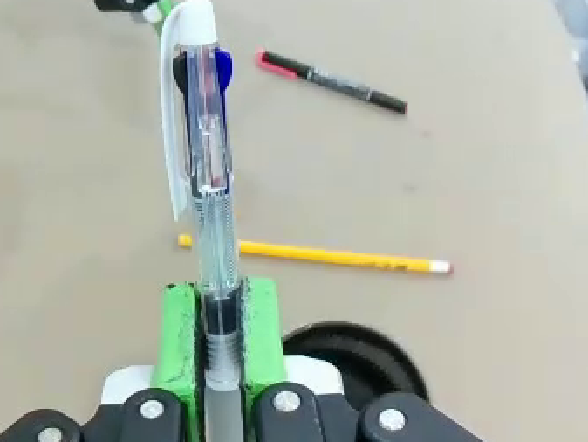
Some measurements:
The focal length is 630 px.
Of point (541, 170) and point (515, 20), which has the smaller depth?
point (541, 170)
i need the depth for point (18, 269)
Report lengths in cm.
38.5
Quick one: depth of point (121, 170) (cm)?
44.0
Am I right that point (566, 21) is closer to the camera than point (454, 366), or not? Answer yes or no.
No
